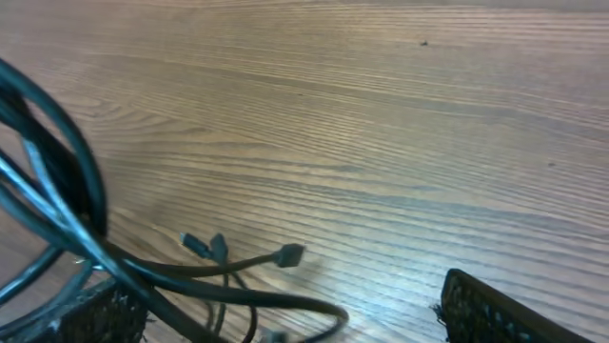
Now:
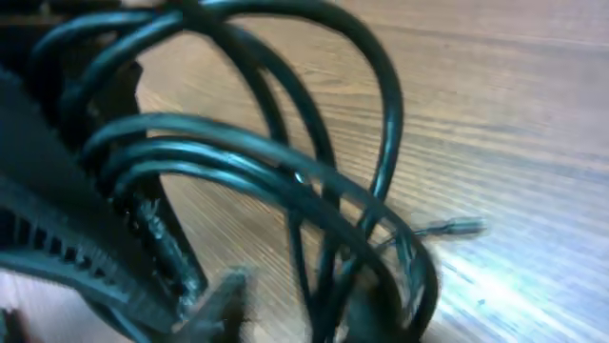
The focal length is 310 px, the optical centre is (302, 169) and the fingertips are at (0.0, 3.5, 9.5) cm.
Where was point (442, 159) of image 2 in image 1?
[302, 200]
